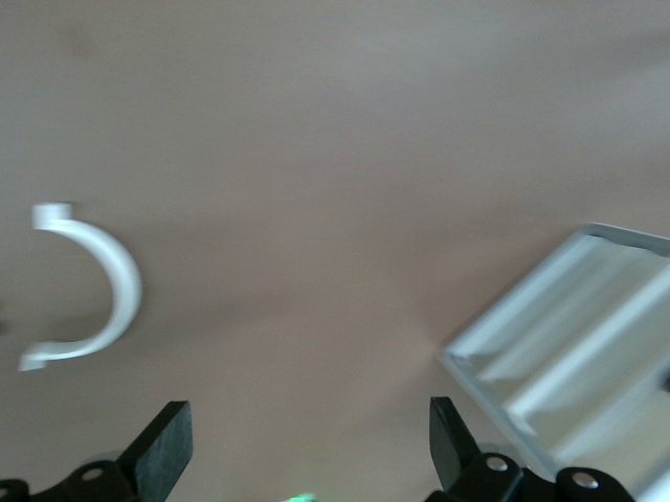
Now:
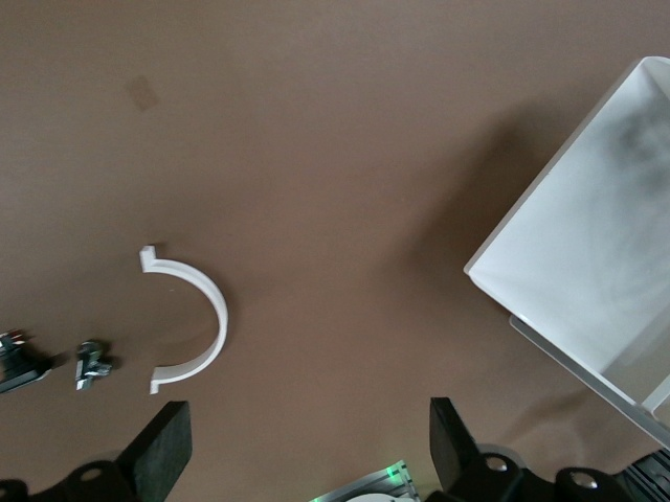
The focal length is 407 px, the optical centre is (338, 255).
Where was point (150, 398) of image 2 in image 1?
[25, 374]
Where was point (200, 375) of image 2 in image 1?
[88, 358]
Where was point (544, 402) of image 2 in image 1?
hidden
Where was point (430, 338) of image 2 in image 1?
[352, 364]
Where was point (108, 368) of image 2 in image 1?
out of view
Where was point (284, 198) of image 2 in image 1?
[215, 181]
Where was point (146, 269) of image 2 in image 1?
[48, 224]
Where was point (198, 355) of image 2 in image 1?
[90, 334]
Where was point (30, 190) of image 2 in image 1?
out of view
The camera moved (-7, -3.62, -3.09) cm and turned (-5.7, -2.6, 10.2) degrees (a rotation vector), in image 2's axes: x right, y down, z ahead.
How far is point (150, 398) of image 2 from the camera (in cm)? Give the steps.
Same point in image 1: (25, 374)
Lens distortion: small
Corrected for the turn = (25, 374) rotated by (5.7, 2.6, -10.2) degrees = (82, 377)
Parallax in x = 82 - 150 = -68 px
Pixels from centre = 82 - 338 = -256 px
Depth = (focal length × move right - pixels from centre × move ahead) / parallax = (407 × (-7) - (-256) × (-3.09)) / (-68) = (-2849 - 791.04) / (-68) = -3640.04 / (-68) = 53.5 cm
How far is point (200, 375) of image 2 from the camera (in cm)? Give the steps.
Same point in image 1: (88, 358)
Lens distortion: small
Corrected for the turn = (88, 358) rotated by (5.7, 2.6, -10.2) degrees = (136, 353)
Parallax in x = 136 - 200 = -64 px
Pixels from centre = 136 - 338 = -202 px
Depth = (focal length × move right - pixels from centre × move ahead) / parallax = (407 × (-7) - (-202) × (-3.09)) / (-64) = (-2849 - 624.18) / (-64) = -3473.18 / (-64) = 54.3 cm
